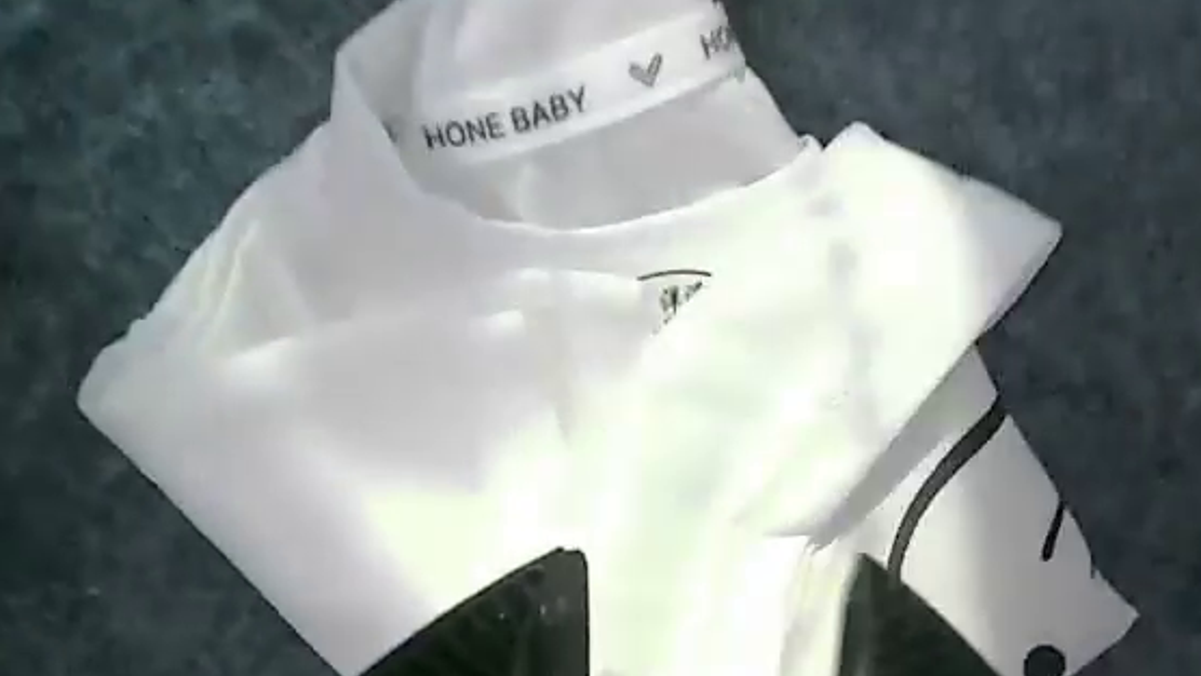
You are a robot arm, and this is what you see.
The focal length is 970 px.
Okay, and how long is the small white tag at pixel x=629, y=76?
Approximately 6.2 cm.
